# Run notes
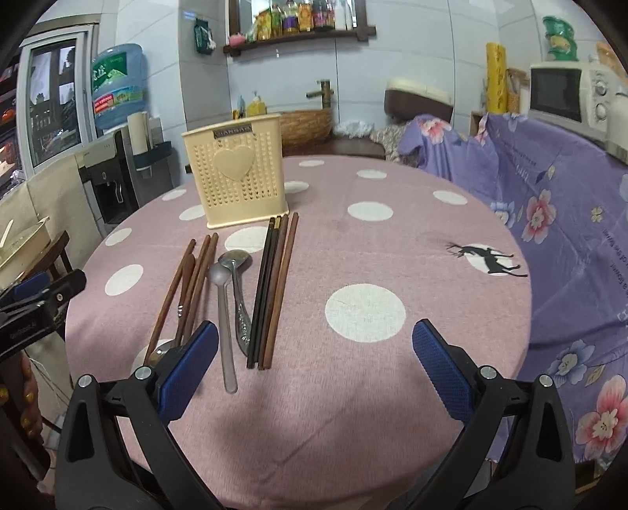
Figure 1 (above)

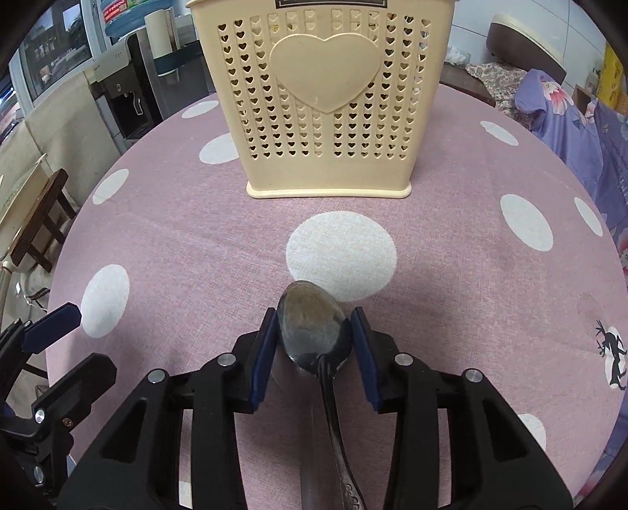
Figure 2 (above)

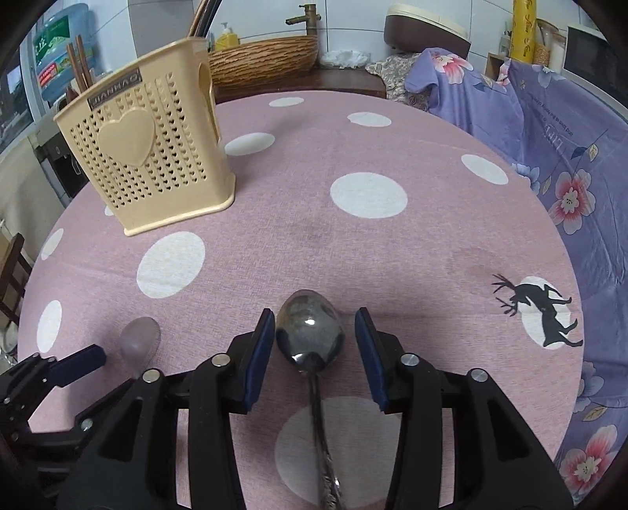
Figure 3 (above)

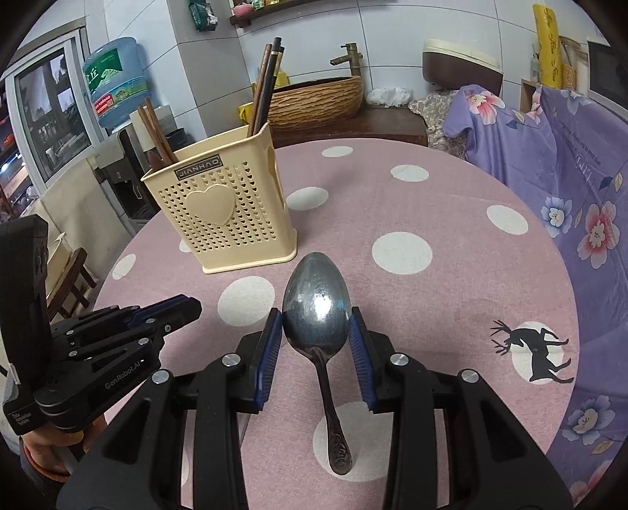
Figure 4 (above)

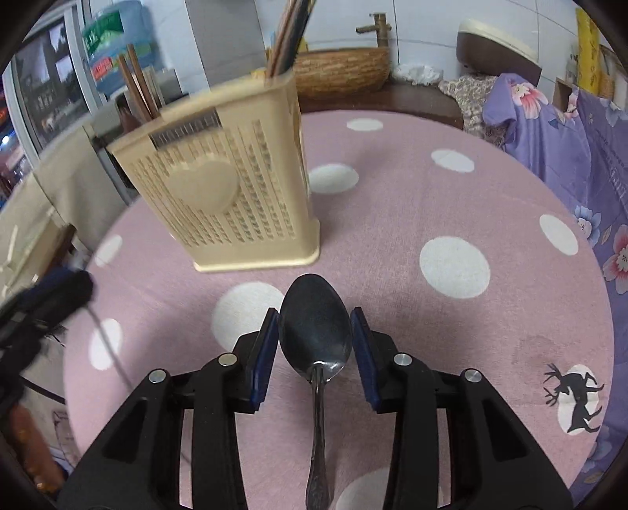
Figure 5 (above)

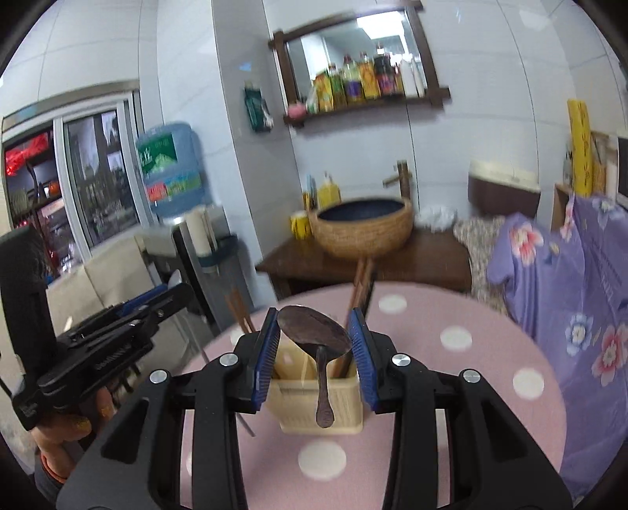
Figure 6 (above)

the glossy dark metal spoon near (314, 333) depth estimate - 4.3in.
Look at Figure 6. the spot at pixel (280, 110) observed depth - 40.8in.
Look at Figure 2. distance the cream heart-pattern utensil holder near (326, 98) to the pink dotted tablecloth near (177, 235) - 5.8in.
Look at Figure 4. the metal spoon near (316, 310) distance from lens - 4.6in.
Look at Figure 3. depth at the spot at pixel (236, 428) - 4.0in.
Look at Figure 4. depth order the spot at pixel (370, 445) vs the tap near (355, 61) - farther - The tap near (355, 61).
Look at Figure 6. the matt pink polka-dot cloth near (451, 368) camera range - 13.8in.
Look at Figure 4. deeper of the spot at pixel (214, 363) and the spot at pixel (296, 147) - The spot at pixel (296, 147).
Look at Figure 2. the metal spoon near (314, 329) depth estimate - 4.4in.
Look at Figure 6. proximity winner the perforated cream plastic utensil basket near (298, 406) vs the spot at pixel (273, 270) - The perforated cream plastic utensil basket near (298, 406).
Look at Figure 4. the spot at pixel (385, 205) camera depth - 13.1in.
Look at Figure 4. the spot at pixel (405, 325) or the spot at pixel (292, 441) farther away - The spot at pixel (405, 325).
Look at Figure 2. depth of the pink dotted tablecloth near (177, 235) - 6.7in.
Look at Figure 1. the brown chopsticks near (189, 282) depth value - 9.3in.
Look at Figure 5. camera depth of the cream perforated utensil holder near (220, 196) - 6.2in.
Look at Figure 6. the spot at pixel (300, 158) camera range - 45.7in.
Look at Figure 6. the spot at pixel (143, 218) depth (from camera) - 37.8in.
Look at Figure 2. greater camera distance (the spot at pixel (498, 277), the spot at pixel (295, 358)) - The spot at pixel (498, 277).
